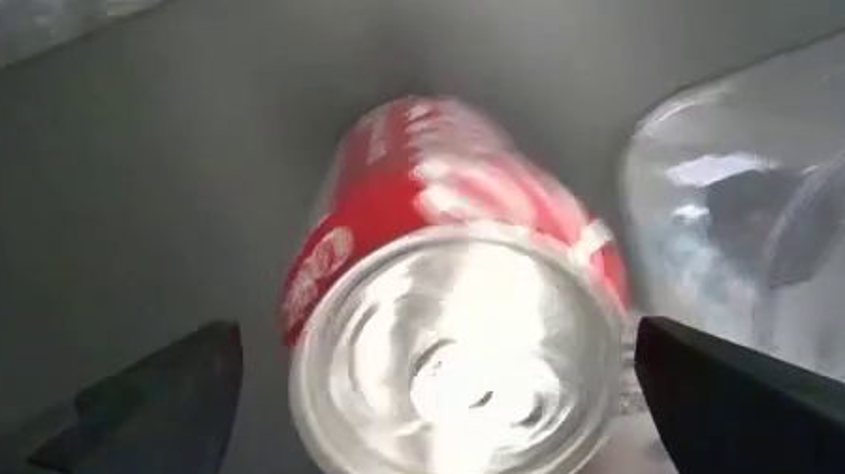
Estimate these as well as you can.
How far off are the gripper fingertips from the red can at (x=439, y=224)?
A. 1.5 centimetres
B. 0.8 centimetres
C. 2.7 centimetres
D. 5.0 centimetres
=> C
